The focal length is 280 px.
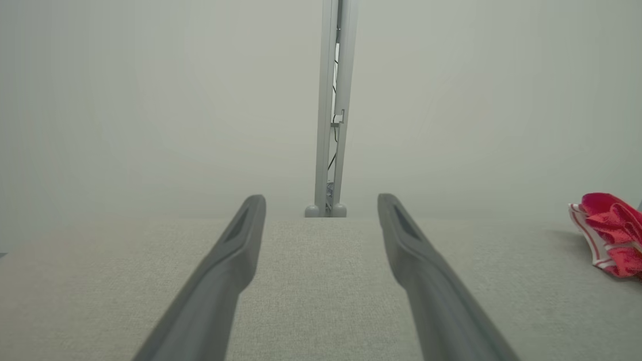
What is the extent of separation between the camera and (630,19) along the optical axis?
61.9 centimetres

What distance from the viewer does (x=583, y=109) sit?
69.9cm

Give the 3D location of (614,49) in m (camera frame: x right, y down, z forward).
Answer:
(0.723, -0.324, 0.644)

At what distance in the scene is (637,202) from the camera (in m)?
0.805

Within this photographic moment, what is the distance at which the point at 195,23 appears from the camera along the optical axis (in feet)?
1.920

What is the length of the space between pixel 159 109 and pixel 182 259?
44.7 centimetres

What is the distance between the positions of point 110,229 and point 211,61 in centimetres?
39.7

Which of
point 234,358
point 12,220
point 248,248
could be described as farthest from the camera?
point 12,220

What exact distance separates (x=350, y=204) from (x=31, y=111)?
0.788 metres

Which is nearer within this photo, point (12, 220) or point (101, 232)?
point (101, 232)

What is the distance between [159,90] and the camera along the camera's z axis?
2.074ft

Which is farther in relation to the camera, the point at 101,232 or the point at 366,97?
the point at 366,97

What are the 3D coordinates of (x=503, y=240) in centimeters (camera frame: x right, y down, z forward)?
(27.4, 9.0, 41.1)

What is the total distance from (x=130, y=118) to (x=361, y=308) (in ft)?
2.183

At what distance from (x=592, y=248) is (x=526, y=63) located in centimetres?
47.8

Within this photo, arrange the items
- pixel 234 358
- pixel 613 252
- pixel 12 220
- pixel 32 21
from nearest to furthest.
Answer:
1. pixel 234 358
2. pixel 613 252
3. pixel 32 21
4. pixel 12 220

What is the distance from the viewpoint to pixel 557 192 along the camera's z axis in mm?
786

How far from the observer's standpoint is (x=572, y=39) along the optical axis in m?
0.637

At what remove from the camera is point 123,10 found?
564 millimetres

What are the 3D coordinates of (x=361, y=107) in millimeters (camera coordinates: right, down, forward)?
(99, -178, 685)

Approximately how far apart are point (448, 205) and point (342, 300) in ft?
2.003

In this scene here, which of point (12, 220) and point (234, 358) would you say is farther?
point (12, 220)

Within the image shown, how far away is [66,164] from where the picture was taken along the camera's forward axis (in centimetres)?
68.1
